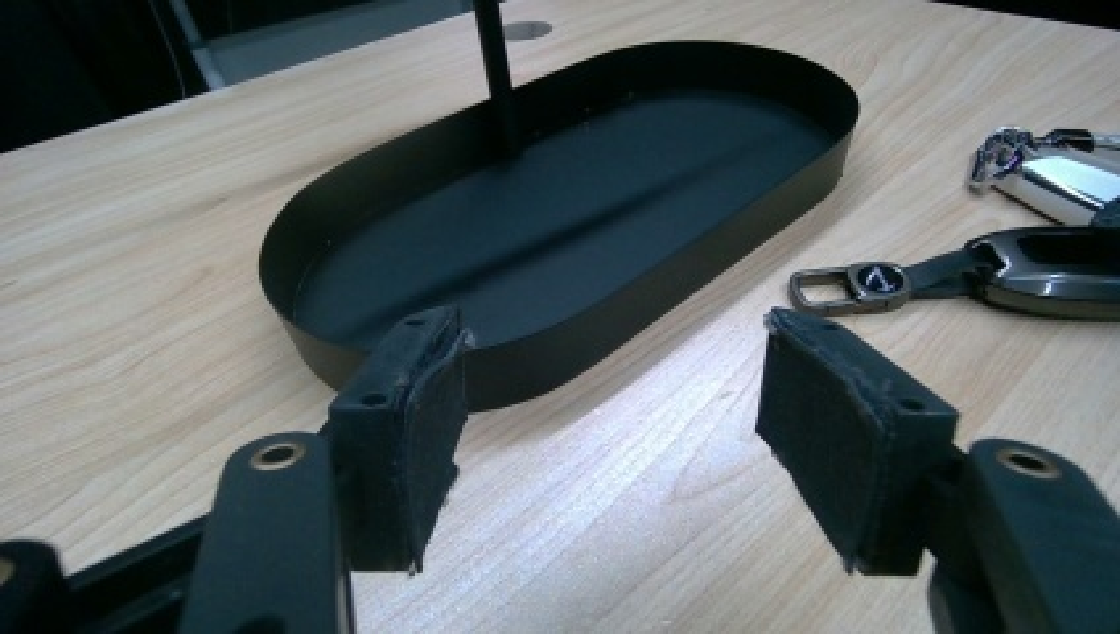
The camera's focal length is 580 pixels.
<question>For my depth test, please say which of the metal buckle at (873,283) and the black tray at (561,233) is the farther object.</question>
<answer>The black tray sits farther back.</answer>
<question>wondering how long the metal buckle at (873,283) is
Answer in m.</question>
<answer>My estimate is 0.042 m.</answer>
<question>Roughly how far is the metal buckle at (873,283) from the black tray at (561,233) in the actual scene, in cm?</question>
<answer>12.9 cm or so.</answer>
